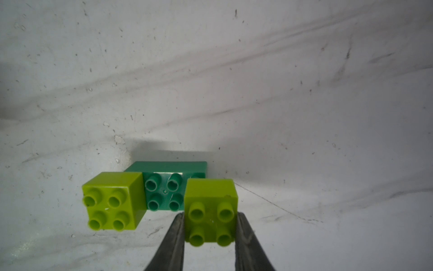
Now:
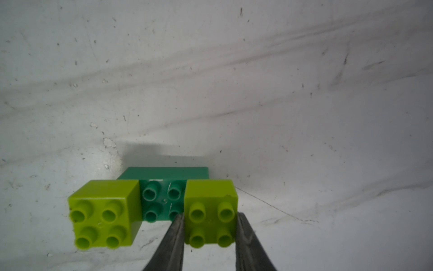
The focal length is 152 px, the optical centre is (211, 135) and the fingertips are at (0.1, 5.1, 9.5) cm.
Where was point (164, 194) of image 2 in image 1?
[164, 185]
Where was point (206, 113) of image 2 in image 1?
[204, 112]
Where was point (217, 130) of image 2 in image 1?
[215, 128]
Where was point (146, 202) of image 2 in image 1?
[148, 192]
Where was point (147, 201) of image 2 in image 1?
[149, 191]
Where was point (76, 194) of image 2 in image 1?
[88, 183]
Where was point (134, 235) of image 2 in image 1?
[138, 221]
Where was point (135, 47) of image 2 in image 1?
[139, 53]
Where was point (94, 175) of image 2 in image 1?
[108, 168]
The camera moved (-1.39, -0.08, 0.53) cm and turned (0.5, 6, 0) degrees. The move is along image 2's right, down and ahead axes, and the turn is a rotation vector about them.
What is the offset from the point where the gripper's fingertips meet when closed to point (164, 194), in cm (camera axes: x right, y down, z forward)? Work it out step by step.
Match in image 1: (164, 185)
Lens distortion: small
With the camera's turn undone = (164, 185) rotated by (-0.5, -6, 0) degrees = (146, 188)
Parallax in x = 146 - 164 = -18 px
Pixels from centre = 146 - 211 = -65 px
Depth = (focal length · move right - pixels from centre · move ahead) / parallax = (152 · (-1.39) - (-65) · 0.53) / (-18) = (-211.28 - (-34.45)) / (-18) = -176.83 / (-18) = 9.8 cm
Right of the camera ≈ -3.0 cm
Down from the camera ≈ 3.6 cm
From the fingertips = (right, down, depth) - fingertips = (-3.0, 3.6, 9.8) - (0.1, 5.1, 9.5) = (-3.1, -1.5, 0.3) cm
Between the fingers? maybe
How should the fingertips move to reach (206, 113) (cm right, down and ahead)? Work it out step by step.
Match in image 1: (204, 112)
Lens distortion: small
With the camera's turn undone = (204, 112) rotated by (-0.5, -6, 0) degrees = (188, 113)
Parallax in x = 188 - 206 = -18 px
Pixels from centre = 188 - 211 = -23 px
Depth = (focal length · move right - pixels from centre · move ahead) / parallax = (152 · (-1.39) - (-23) · 0.53) / (-18) = (-211.28 - (-12.19)) / (-18) = -199.09 / (-18) = 11.1 cm
Right of the camera = (x - centre x) · depth / focal length = (206 - 211) · 11.1 / 152 = -0.4 cm
Down from the camera = (y - centre y) · depth / focal length = (113 - 135) · 11.1 / 152 = -1.6 cm
From the fingertips = (right, down, depth) - fingertips = (-0.4, -1.6, 11.1) - (0.1, 5.1, 9.5) = (-0.5, -6.7, 1.6) cm
Between the fingers? no
